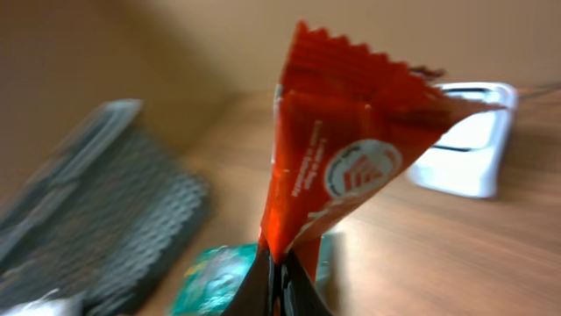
Distance of the spot at pixel (171, 198) from the lens?
a) 59.4 centimetres
b) 124.1 centimetres
a

Distance of the spot at pixel (450, 72) from the lens?
a) 91.5 centimetres
b) 183.6 centimetres
c) 45.6 centimetres
c

Distance of the spot at pixel (481, 99) from the lens?
a) 94.6 centimetres
b) 56.1 centimetres
c) 159.5 centimetres
d) 33.3 centimetres
d

